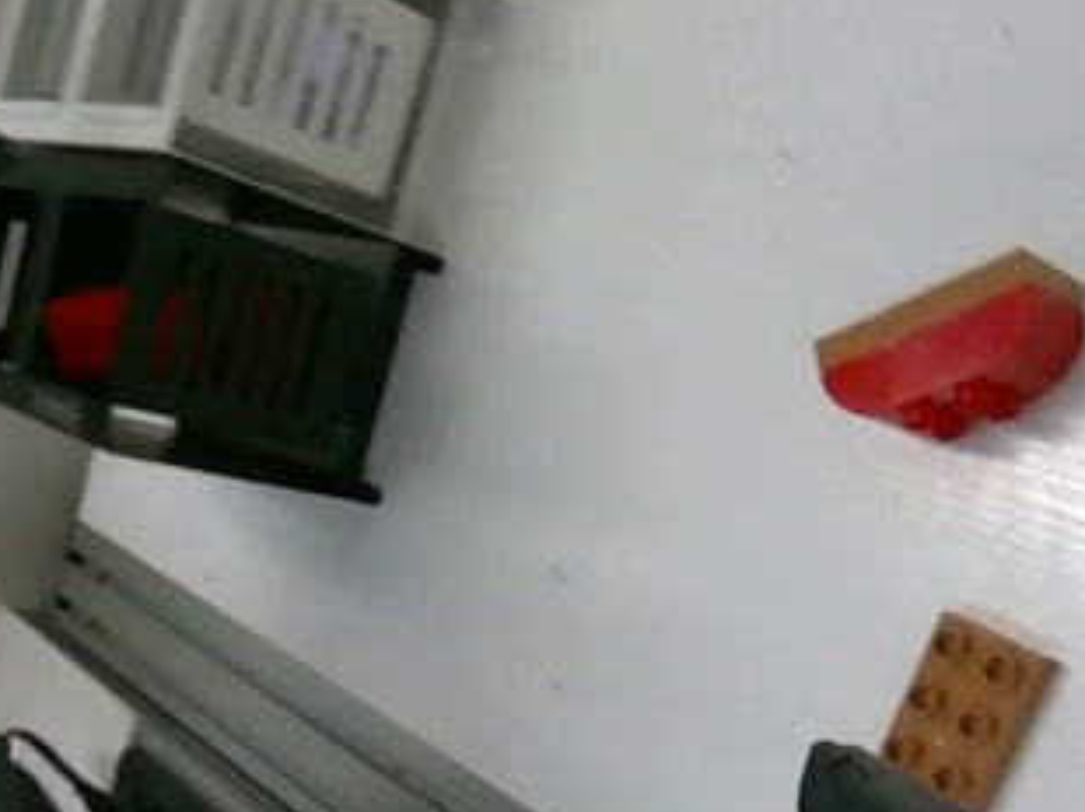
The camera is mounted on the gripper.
The range from the camera to the red lego near (981, 344) is 34.9 centimeters.
Side to side, the width of the red lego near (981, 344) is about 3.7 centimeters.
The estimated length of the red lego near (981, 344) is 6.3 centimeters.
